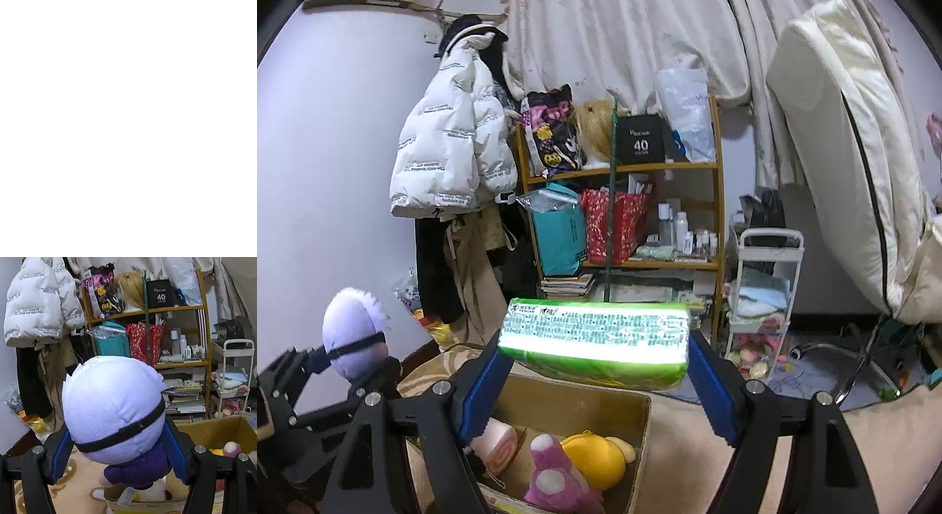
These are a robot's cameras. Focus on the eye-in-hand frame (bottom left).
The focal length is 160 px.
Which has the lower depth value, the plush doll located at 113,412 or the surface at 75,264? It looks like the plush doll located at 113,412 is nearer.
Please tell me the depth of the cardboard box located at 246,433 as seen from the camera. 0.224 meters or so.
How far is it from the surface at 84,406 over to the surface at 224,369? Looks like 0.795 meters.
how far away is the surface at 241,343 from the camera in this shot It's 0.620 meters away.
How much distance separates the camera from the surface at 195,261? 0.714 meters.
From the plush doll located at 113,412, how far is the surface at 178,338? About 0.948 meters apart.
